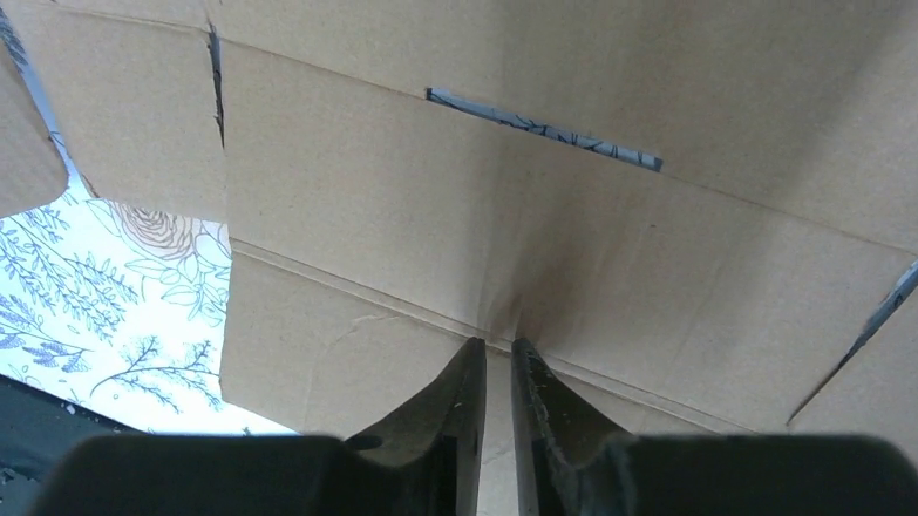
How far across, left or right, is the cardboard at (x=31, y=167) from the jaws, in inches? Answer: left by 6.0
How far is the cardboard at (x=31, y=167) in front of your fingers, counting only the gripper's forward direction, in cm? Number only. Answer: 5.3
